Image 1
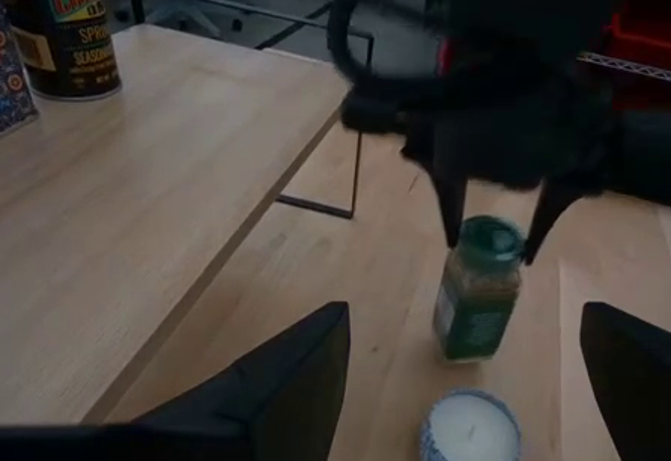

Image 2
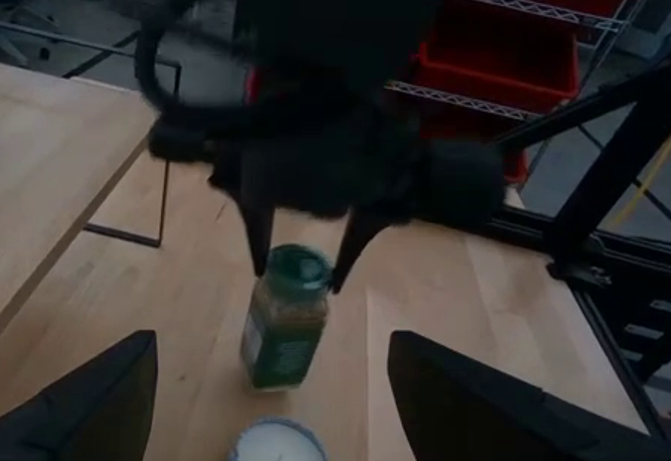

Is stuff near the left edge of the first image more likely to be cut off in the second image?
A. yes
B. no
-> A
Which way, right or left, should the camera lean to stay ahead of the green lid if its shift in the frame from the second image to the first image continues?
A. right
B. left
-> A
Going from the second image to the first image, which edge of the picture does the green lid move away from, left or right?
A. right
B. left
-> B
